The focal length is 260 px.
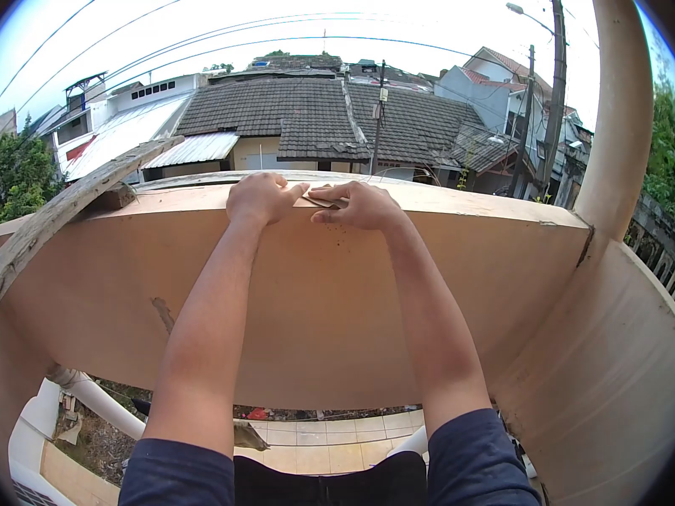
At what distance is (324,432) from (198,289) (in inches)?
144.35

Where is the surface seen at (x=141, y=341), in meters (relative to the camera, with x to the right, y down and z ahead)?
(-0.525, 0.240, 0.518)

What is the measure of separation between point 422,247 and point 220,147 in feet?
33.708

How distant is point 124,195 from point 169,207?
15.9 centimetres

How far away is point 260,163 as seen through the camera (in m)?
8.844

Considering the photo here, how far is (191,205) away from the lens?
1.345 feet

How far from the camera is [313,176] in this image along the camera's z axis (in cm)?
133.1

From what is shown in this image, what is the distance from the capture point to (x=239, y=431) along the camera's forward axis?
1193mm

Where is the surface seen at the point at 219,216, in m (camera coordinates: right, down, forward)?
(-0.214, -0.067, 0.431)

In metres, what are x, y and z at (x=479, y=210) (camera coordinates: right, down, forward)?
(0.301, -0.091, 0.485)

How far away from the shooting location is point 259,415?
326.9 cm

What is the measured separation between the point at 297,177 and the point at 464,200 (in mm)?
999

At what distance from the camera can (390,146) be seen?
886.3 centimetres

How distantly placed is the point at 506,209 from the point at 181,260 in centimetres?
74.8

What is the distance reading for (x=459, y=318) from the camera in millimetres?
308

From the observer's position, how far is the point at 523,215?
1.622 ft

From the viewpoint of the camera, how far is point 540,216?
50.8 centimetres
